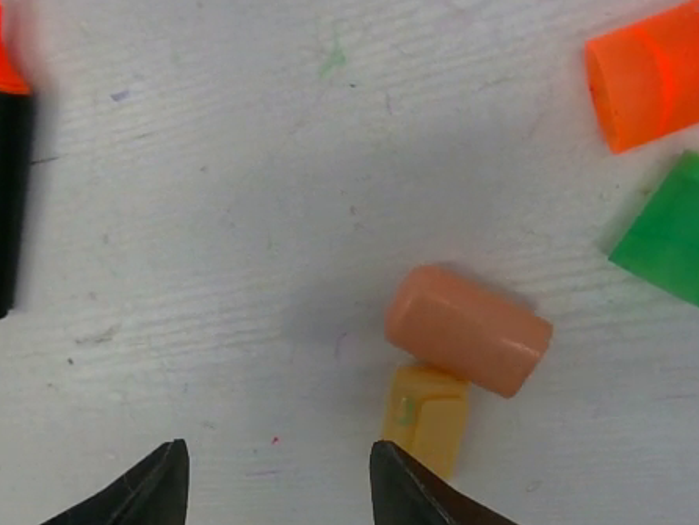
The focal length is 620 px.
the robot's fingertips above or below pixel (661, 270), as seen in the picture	below
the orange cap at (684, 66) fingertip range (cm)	12.1
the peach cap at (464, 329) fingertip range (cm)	5.5
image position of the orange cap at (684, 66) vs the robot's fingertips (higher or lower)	higher
